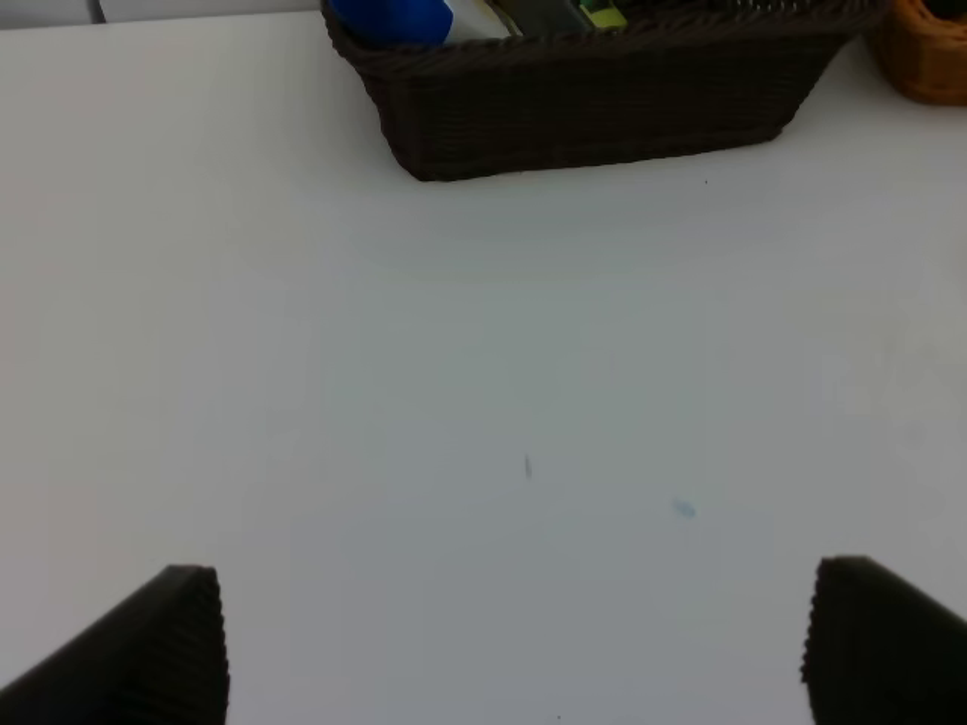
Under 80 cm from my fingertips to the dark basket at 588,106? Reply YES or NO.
YES
